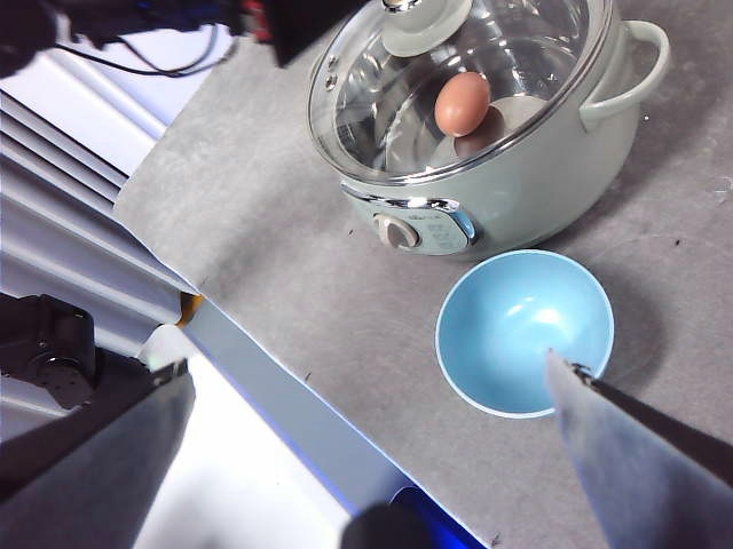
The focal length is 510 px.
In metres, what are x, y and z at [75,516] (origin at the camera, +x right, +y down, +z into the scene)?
(-0.049, 0.040, 0.085)

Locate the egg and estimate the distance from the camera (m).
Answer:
[464,103], 0.427 m

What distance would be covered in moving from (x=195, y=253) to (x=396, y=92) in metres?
0.35

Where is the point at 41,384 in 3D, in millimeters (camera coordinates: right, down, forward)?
(-292, 98, 454)

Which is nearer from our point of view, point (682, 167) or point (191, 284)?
point (682, 167)

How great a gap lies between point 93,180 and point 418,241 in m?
1.36

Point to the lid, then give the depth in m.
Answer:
(458, 80), 0.433 m

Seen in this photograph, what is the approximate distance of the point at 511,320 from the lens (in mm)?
400

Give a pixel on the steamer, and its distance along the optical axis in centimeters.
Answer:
[504, 160], 32.8 centimeters

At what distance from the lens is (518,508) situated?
0.35 meters

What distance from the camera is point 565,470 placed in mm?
349

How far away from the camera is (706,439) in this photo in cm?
9.3

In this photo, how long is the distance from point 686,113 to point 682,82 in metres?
0.03

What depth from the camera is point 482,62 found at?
476 millimetres

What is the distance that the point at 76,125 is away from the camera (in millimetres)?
1367

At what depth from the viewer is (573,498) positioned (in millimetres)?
340

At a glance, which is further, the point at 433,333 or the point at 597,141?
the point at 433,333

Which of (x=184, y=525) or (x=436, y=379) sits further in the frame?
(x=184, y=525)

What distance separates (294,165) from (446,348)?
360 mm

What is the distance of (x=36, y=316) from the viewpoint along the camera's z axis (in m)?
0.45

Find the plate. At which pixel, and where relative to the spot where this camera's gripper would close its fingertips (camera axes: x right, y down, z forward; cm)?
(526, 332), offset (11.5, 1.9, 26.1)
